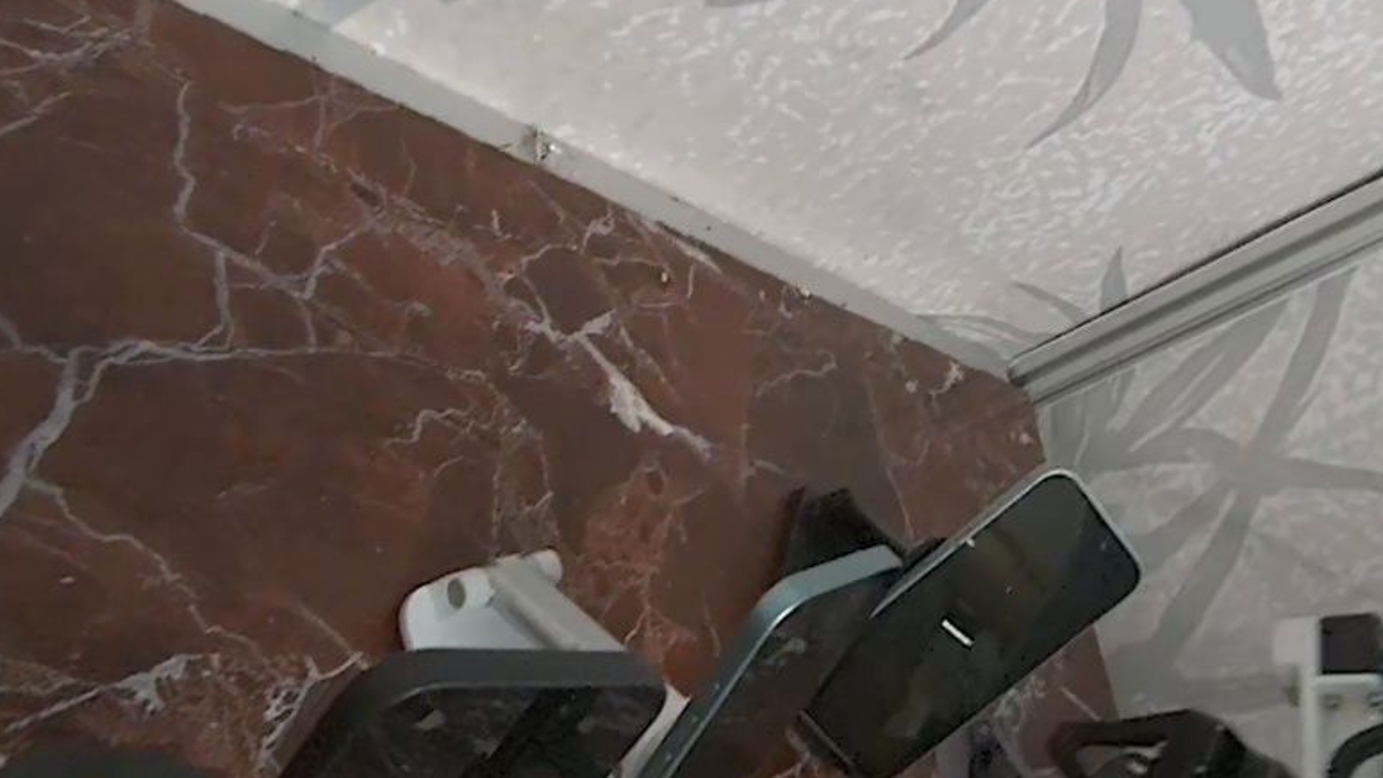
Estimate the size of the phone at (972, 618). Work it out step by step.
True size ≈ 14.8 cm
Opposite edges: (816, 740), (1104, 517)
Size in the image = √((1104 - 816)² + (740 - 517)²) = 364 px
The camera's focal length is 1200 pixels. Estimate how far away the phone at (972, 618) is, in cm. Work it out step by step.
Depth = focal length · true size / size in the image = 1200 · 14.8 / 364 = 48.8 cm
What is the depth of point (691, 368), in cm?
57.1
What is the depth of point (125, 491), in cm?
33.8
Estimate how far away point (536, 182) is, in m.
0.532
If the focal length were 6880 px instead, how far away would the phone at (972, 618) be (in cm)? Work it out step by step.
Depth = focal length · true size / size in the image = 6880 · 14.8 / 364 = 279.7 cm
